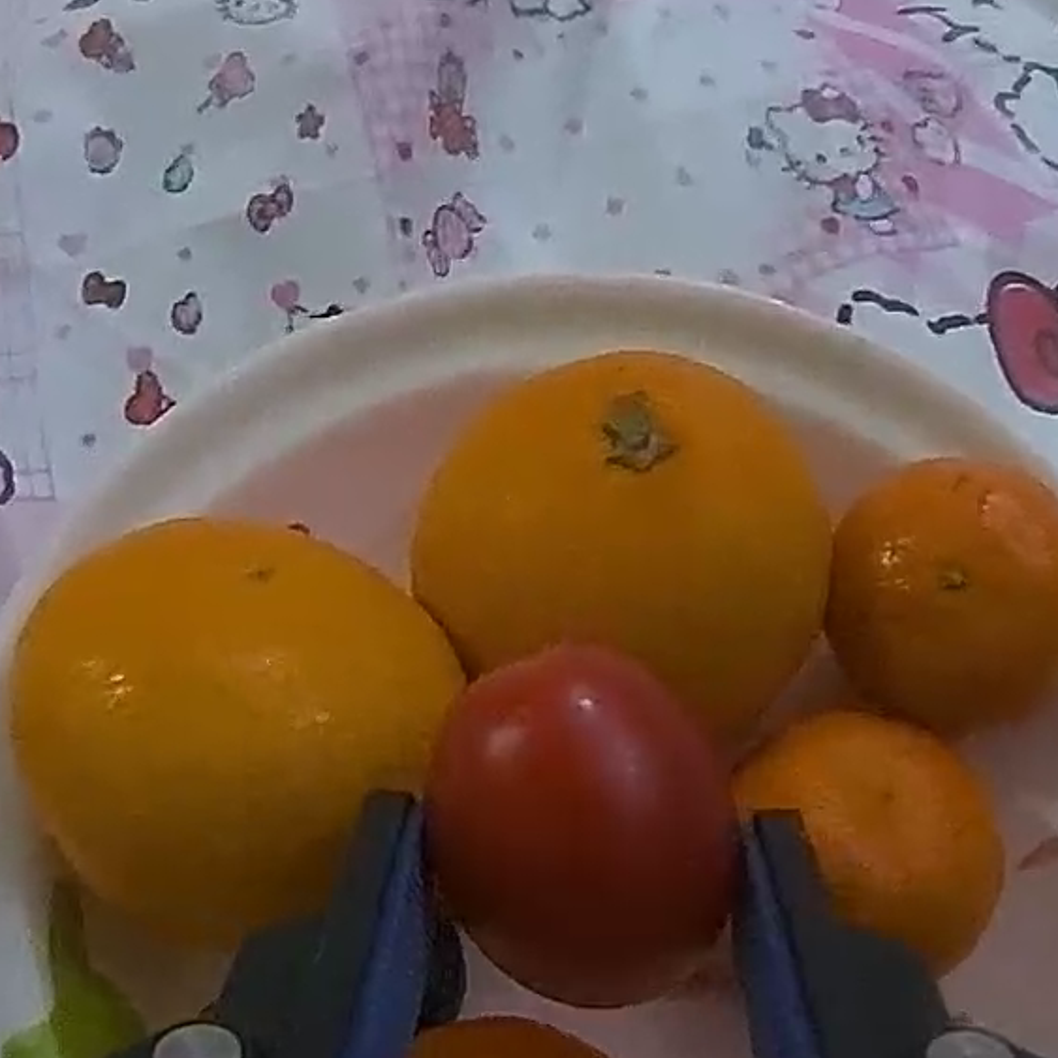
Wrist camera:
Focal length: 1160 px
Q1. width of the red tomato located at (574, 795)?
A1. I'd say 3.0 centimetres.

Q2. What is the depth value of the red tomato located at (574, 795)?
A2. About 10.8 centimetres from the camera.

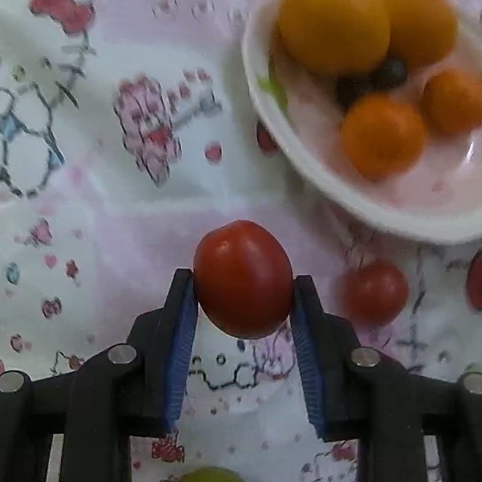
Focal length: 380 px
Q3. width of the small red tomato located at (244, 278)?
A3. I'd say 3.1 centimetres.

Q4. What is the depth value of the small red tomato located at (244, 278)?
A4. About 11.0 centimetres from the camera.

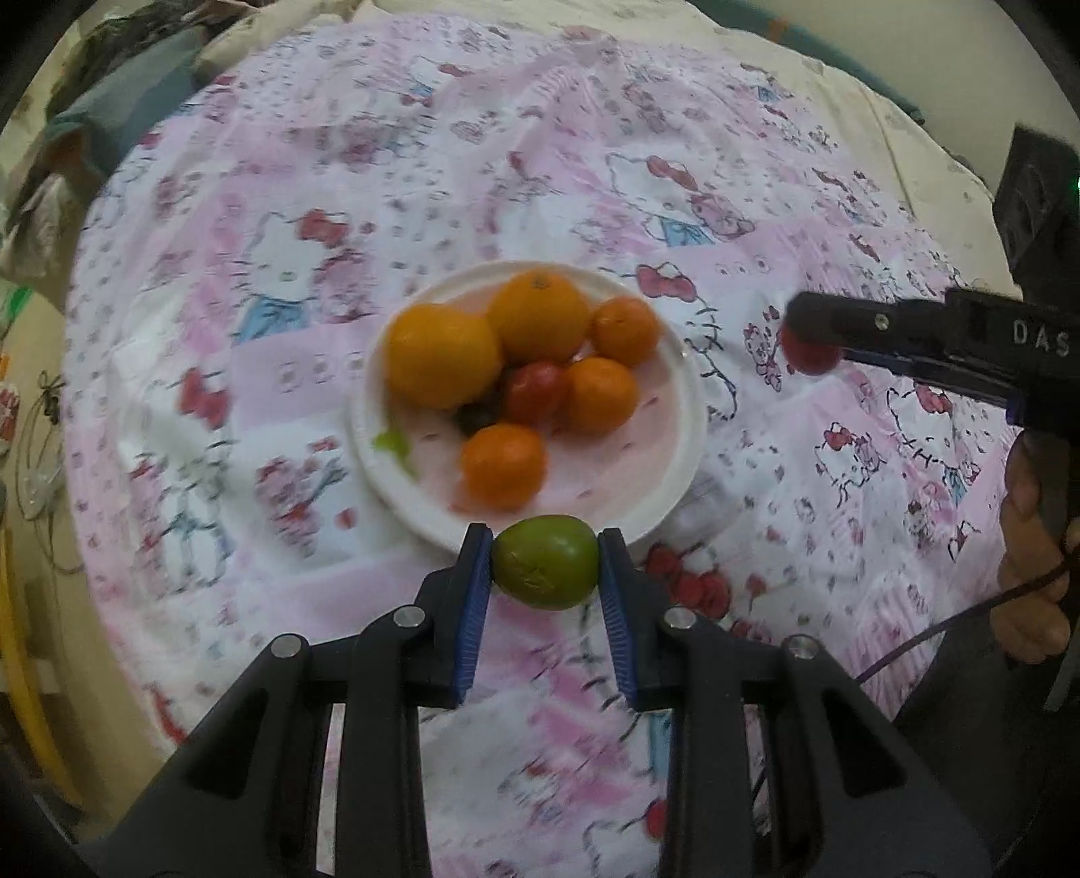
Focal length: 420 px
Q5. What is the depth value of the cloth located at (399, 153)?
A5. About 30.5 centimetres from the camera.

